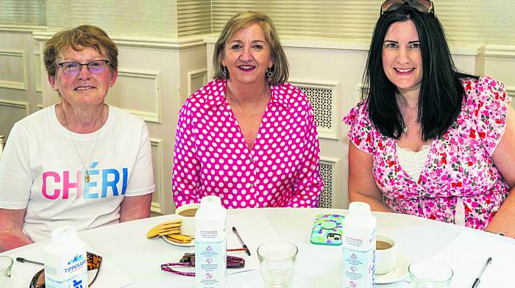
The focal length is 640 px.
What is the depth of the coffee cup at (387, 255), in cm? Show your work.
Edges: (384, 236), (383, 274)
Real size parallel to the image plane ≈ 8.4 cm
Size in pixels = √((384 − 383)² + (274 − 236)²) = 38 px
Distance from the camera = focal length × real size / size in pixels = 640 × 8.4 / 38 = 141.5 cm
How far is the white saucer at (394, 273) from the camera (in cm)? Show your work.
Edges: (376, 284), (406, 257)
Real size parallel to the image plane ≈ 8.7 cm
Size in pixels = √((406 − 376)² + (284 − 257)²) = 40 px
Distance from the camera = focal length × real size / size in pixels = 640 × 8.7 / 40 = 139.2 cm
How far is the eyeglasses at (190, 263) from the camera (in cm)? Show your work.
Edges: (161, 264), (244, 264)
Real size parallel to the image plane ≈ 19.3 cm
Size in pixels = 244 − 161 = 83 px
Distance from the camera = focal length × real size / size in pixels = 640 × 19.3 / 83 = 148.8 cm
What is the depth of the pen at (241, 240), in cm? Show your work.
Edges: (232, 226), (250, 255)
Real size parallel to the image plane ≈ 8.5 cm
Size in pixels = √((250 − 232)² + (255 − 226)²) = 34 px
Distance from the camera = focal length × real size / size in pixels = 640 × 8.5 / 34 = 160.0 cm
